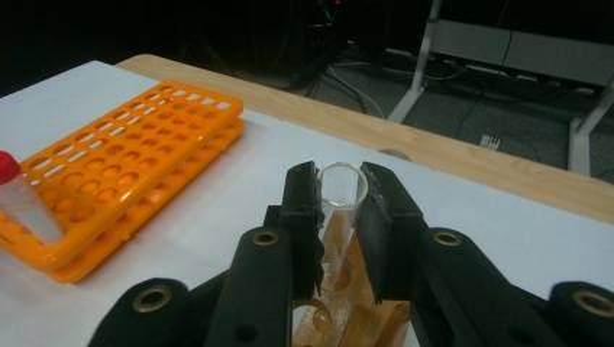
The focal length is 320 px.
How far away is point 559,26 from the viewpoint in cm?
145.2

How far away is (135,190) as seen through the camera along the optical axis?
26.4cm

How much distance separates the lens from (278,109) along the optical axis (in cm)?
47.7

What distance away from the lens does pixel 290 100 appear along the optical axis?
0.494m

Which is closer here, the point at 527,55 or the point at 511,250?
the point at 511,250

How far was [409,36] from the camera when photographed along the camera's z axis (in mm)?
1883

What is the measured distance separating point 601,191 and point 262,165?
14.91 inches

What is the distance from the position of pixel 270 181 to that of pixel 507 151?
1.380 m

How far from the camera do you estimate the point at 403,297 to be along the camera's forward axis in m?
0.081

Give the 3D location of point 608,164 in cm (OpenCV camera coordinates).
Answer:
(123.7, -3.7, 128.0)

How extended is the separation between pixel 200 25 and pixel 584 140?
182.2cm

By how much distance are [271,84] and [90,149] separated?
1438 mm

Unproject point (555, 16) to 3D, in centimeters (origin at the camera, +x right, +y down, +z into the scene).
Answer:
(114.3, -72.0, 143.6)

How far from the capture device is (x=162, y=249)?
0.903 ft

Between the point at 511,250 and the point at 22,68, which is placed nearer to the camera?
the point at 511,250

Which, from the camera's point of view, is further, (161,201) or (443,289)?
(161,201)

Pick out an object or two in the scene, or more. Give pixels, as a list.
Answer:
- clear open glass tube [343, 177]
- wooden rack [348, 323]

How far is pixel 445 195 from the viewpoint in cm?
32.0
